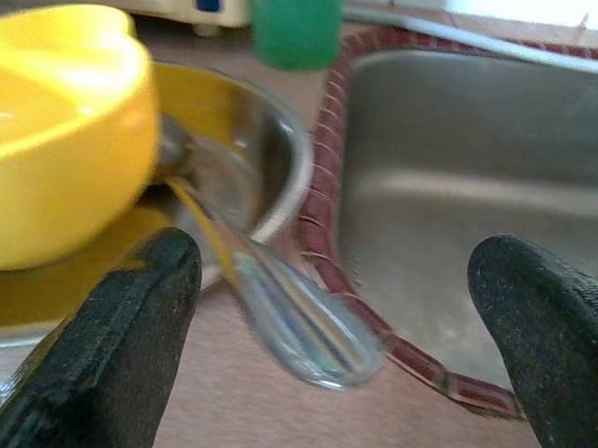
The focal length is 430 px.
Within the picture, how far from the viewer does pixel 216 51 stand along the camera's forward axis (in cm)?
29.5

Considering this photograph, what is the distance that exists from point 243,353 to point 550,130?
1.255ft

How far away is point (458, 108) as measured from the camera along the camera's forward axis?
383 millimetres

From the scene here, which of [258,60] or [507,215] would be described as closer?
[258,60]

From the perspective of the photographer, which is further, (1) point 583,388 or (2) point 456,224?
(2) point 456,224

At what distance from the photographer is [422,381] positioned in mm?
124

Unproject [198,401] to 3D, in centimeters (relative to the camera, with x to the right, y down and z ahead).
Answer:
(-2.8, 4.9, 11.7)

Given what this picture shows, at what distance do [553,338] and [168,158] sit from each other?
0.484 feet

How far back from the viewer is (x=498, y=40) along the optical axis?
1.149 feet

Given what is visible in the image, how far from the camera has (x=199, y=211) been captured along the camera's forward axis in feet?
0.494

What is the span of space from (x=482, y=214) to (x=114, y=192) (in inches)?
14.79

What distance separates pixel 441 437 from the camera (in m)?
0.112

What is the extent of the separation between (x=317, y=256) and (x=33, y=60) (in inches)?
5.21

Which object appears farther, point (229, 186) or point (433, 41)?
point (433, 41)

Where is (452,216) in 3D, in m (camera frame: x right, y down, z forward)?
(0.153, -0.007, 0.416)

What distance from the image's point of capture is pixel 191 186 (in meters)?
0.175

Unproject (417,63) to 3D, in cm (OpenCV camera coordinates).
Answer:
(10.2, -13.8, 35.9)

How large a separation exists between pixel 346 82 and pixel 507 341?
0.242 meters

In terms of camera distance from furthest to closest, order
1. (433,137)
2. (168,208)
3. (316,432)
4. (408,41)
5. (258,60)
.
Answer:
(433,137) > (408,41) > (258,60) > (168,208) > (316,432)

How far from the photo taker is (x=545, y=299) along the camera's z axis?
7.4 centimetres

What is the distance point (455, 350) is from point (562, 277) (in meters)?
0.263

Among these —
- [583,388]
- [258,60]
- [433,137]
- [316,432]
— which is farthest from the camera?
[433,137]

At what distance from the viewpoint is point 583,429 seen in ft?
0.213
